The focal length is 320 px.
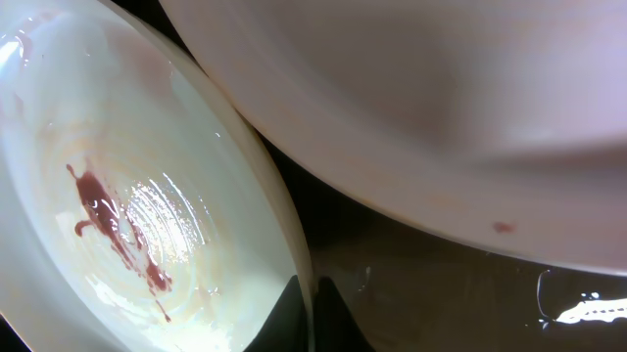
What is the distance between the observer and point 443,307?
9.9 cm

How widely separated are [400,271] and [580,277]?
4.5 centimetres

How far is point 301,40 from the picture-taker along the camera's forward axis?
3.37 inches

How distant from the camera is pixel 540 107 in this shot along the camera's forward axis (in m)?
0.069

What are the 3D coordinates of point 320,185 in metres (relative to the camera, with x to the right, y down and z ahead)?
(0.003, 0.003, 0.102)

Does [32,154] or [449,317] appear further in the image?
[32,154]

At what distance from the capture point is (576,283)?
0.079m

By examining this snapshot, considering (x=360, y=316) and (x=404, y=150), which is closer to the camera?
(x=404, y=150)

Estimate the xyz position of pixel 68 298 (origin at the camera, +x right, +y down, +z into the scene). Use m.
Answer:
(-0.129, 0.066, 0.167)

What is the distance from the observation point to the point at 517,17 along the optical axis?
6.5cm

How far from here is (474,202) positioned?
7.5 centimetres

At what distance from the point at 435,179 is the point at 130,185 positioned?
11.4cm

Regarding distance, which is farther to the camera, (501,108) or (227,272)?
(227,272)

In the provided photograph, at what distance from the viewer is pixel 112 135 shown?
0.395ft

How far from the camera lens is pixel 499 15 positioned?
0.066 metres

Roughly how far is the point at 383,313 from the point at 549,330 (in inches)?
1.84

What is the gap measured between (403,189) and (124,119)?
3.97 inches
